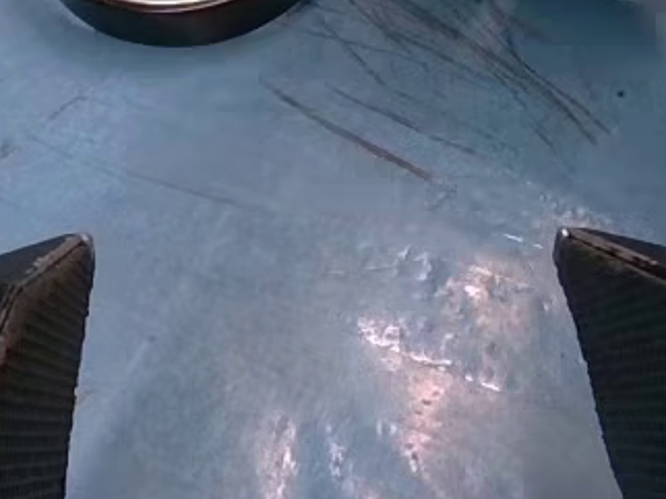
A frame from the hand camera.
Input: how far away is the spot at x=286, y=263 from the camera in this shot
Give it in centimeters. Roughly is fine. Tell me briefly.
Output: From the viewpoint of this photo, the spot at x=286, y=263 is 16 centimeters away.
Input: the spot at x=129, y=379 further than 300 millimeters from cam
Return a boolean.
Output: False
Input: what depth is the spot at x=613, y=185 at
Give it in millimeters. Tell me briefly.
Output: Seen from the camera, the spot at x=613, y=185 lies at a depth of 173 millimeters.
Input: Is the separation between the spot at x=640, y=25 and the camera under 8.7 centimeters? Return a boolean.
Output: False
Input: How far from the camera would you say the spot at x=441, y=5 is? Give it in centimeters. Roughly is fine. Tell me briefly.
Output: The spot at x=441, y=5 lies at roughly 21 centimeters from the camera.
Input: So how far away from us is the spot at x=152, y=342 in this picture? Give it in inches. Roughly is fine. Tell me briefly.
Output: Seen from the camera, the spot at x=152, y=342 lies at a depth of 6 inches.
